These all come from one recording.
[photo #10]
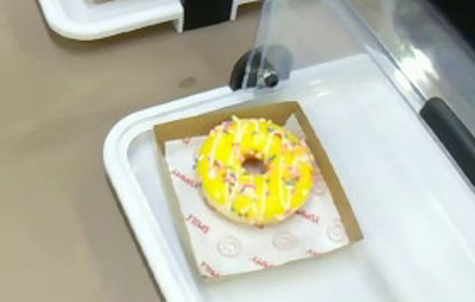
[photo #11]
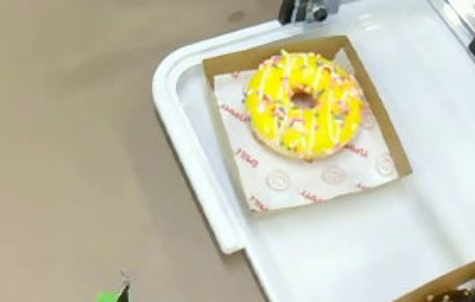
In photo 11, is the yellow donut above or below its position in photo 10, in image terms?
above
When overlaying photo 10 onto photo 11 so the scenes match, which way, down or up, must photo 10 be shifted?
up
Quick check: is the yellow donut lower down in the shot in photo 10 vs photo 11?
yes
